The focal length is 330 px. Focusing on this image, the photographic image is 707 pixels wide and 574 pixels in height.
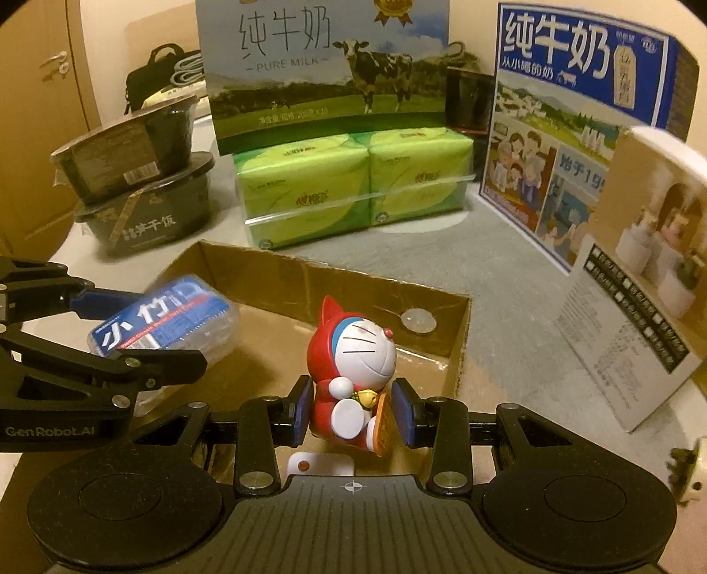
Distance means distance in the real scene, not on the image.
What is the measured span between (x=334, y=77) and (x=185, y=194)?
0.694 feet

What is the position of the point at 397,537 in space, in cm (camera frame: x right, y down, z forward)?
(0.7, 3.7, 4.3)

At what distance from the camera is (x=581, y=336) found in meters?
0.22

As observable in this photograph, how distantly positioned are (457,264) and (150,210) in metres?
0.34

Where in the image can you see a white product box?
(641, 283)

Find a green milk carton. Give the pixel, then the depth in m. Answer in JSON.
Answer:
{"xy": [326, 75], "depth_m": 0.278}

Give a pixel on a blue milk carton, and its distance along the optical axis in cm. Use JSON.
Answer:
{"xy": [570, 111], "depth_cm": 22.4}

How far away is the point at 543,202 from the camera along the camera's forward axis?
1.012ft

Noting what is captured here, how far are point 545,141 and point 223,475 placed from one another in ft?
1.31

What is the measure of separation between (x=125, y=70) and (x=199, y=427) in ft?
5.02

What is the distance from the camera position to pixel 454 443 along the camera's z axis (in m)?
0.07

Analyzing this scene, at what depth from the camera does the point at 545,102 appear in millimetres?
248

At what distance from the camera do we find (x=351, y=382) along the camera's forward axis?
0.13 meters

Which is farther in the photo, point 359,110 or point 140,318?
point 359,110

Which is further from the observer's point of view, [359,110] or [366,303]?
[359,110]

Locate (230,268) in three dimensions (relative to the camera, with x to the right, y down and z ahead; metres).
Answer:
(-0.097, -0.029, 0.248)

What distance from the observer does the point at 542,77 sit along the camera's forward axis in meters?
0.23

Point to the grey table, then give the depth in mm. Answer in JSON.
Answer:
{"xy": [499, 283], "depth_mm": 291}

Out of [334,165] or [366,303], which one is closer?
[366,303]

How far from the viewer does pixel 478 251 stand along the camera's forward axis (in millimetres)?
326

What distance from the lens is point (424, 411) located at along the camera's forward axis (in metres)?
0.10

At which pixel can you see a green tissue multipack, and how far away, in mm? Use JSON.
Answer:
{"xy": [354, 190], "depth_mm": 316}
